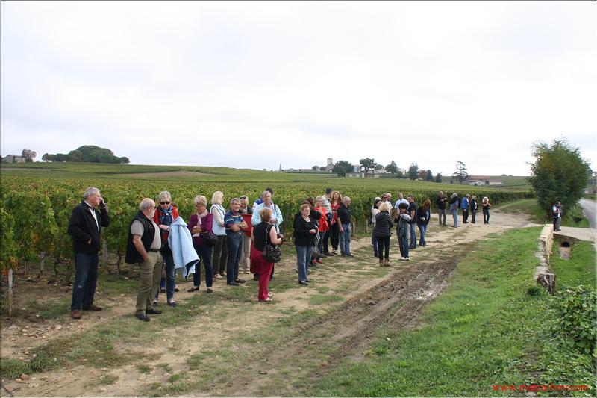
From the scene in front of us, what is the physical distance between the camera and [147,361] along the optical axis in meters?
5.64

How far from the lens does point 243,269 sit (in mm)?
11445

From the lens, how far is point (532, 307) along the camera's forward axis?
6.89 meters

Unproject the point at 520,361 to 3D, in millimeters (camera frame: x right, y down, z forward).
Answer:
(2574, 1877, 4863)

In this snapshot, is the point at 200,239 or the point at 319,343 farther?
the point at 200,239

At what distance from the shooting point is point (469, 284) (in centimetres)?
1028

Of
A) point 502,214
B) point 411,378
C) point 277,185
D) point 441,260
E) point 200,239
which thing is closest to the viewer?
point 411,378

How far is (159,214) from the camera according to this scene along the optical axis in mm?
8000

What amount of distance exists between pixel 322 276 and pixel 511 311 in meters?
5.05

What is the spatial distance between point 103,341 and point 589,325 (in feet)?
21.3

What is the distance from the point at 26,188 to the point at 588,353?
18.3 metres

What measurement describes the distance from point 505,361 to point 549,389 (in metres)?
0.77

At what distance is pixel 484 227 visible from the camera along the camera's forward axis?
25328mm

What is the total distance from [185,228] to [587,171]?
44.1 m

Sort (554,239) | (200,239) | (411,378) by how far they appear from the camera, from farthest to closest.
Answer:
(554,239), (200,239), (411,378)

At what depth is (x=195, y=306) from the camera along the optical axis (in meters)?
8.02

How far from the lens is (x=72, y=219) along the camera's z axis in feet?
22.9

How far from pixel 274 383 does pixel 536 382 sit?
2839mm

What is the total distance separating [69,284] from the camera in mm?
8953

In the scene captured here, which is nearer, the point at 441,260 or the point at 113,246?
the point at 113,246

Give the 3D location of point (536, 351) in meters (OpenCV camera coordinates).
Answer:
(2.89, 1.85, 5.09)

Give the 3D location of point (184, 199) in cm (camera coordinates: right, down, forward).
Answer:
(-366, 0, 1350)

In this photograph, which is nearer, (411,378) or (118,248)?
(411,378)
